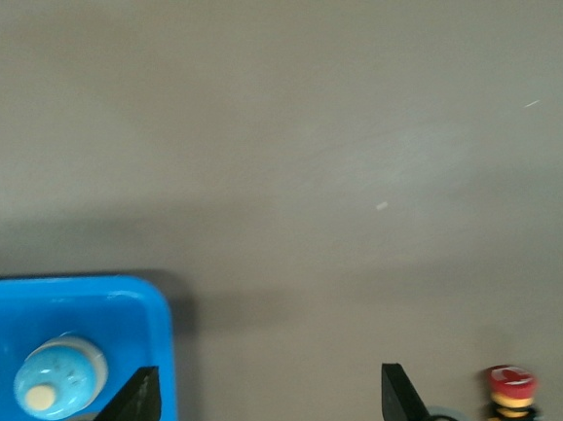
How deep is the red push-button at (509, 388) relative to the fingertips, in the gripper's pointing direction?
About 0.164m

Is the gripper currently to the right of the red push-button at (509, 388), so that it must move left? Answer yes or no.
No

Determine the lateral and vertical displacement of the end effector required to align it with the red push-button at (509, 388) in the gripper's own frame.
Right 0.208m and down 0.100m

